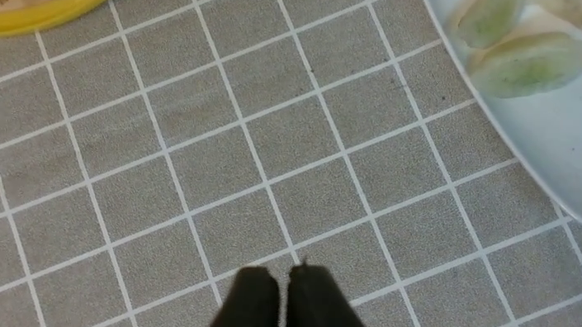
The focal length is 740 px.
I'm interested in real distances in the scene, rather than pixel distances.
Input: Say how far pixel (149, 43) is from pixel (303, 117). A rough figure will do. Reply in plain English.
Output: Best guess: 102 millimetres.
Input: Depth reading at pixel (561, 264)? A rough figure will do. Reply in plain English.
Output: 406 millimetres or so.
Input: What's the length of the vector from pixel (162, 29) to pixel (270, 84)? A rough figure will do. Reply in plain English.
Output: Best guess: 74 millimetres.
Input: So how far away from us is pixel (149, 43) in this picture? A rough figure will do. Reply in plain English.
Output: 437 millimetres.
Input: Say the depth of pixel (323, 116). A rough figure will do. Reply in plain English.
Output: The depth is 425 millimetres.
Input: How far into the scene is pixel (270, 84), counting from the camera? A rough figure will do. Reply in plain English.
Output: About 429 millimetres from the camera.
